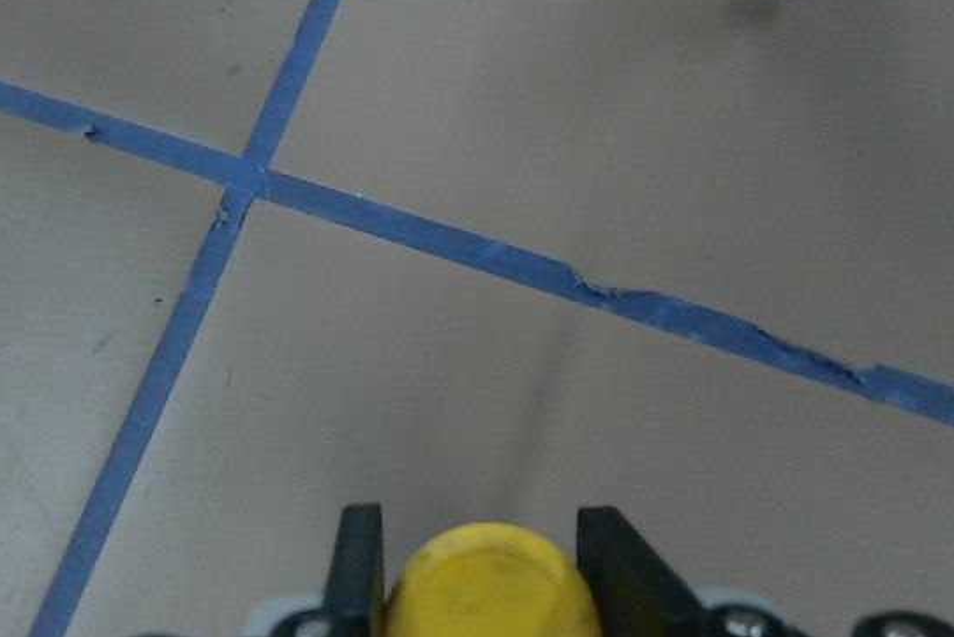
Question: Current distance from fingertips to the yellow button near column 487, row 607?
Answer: 26mm

